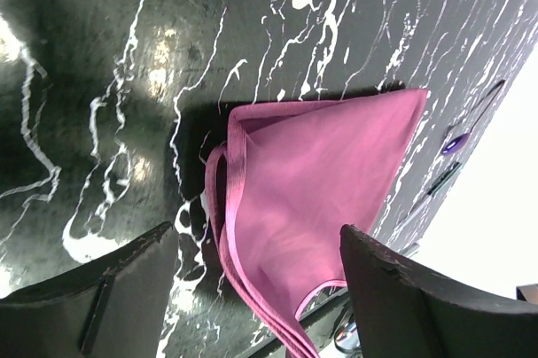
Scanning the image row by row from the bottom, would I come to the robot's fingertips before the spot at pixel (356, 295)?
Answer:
No.
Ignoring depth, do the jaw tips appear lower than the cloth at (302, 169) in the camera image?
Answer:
Yes.
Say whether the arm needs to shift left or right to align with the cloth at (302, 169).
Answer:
My answer: right.
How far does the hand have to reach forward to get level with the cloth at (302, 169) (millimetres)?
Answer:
73 mm ahead.
